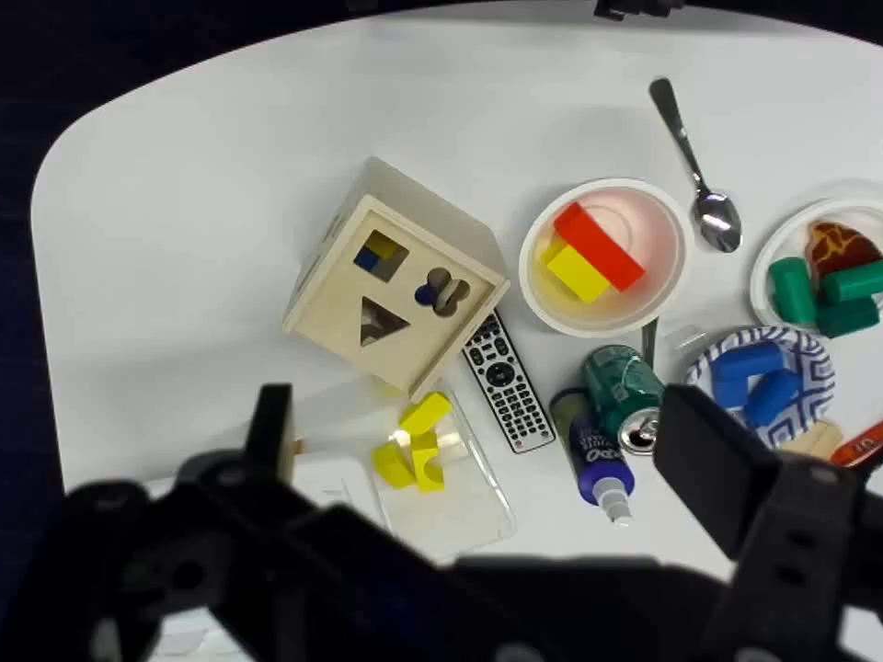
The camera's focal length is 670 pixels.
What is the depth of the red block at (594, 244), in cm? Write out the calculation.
Actual span: about 9.5 cm
Edges: (562, 212), (632, 283)
Span in the image = sqrt((632 - 562)^2 + (283 - 212)^2) = 100 px
Depth = focal length * actual span / span in the image = 670 * 9.5 / 100 = 63.6 cm
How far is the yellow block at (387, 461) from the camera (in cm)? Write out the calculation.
Actual span: about 5.7 cm
Edges: (380, 446), (402, 488)
Span in the image = sqrt((402 - 380)^2 + (488 - 446)^2) = 47 px
Depth = focal length * actual span / span in the image = 670 * 5.7 / 47 = 81.3 cm
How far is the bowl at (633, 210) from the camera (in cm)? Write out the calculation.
Actual span: about 16.1 cm
Edges: (543, 320), (668, 195)
Span in the image = sqrt((668 - 543)^2 + (320 - 195)^2) = 177 px
Depth = focal length * actual span / span in the image = 670 * 16.1 / 177 = 60.9 cm
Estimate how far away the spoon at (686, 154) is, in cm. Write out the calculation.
Actual span: about 18.1 cm
Edges: (652, 82), (732, 251)
Span in the image = sqrt((732 - 652)^2 + (251 - 82)^2) = 187 px
Depth = focal length * actual span / span in the image = 670 * 18.1 / 187 = 64.9 cm
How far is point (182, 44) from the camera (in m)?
1.33
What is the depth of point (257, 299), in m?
0.72
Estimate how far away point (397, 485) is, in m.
0.78
